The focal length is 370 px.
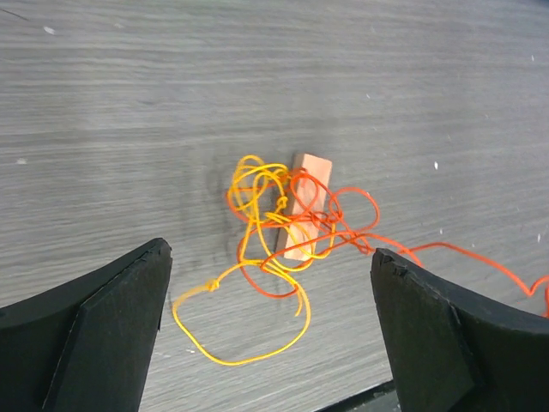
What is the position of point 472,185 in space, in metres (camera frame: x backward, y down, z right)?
(-0.357, -0.020, 0.192)

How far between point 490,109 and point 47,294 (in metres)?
0.395

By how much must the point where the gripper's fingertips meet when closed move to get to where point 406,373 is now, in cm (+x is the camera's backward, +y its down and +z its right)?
(4.2, 3.0, 4.1)

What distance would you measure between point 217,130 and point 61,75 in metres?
0.093

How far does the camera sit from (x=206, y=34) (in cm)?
23.7

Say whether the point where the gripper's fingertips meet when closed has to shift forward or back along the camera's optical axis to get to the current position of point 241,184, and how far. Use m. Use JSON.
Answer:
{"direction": "forward", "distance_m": 0.106}

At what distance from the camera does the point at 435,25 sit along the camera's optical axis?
318mm

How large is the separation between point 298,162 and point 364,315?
147 mm

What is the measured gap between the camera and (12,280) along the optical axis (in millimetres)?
205

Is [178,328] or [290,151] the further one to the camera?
[290,151]

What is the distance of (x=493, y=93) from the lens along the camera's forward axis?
0.358m

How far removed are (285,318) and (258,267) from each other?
0.049m

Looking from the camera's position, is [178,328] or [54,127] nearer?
[54,127]

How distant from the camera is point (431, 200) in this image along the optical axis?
336 mm

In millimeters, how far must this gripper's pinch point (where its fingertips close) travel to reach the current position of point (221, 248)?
111

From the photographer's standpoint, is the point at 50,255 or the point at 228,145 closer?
the point at 50,255

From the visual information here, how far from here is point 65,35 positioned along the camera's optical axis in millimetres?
205

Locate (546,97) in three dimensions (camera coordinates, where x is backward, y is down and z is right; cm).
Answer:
(-39.6, -11.8, 29.5)

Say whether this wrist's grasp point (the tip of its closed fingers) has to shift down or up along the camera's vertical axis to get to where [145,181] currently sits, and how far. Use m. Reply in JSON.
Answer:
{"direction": "up", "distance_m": 0.034}

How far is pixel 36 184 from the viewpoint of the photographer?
0.674 ft

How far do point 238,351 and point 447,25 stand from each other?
325mm

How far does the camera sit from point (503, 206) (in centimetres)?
38.1

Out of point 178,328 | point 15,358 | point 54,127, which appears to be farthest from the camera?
point 178,328

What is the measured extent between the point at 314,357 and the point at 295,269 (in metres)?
0.081

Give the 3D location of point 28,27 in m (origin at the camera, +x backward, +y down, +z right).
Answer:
(-0.197, -0.096, -0.131)

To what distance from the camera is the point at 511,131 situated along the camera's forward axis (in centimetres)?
37.5

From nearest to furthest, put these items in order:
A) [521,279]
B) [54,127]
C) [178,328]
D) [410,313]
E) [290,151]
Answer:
1. [410,313]
2. [54,127]
3. [178,328]
4. [290,151]
5. [521,279]
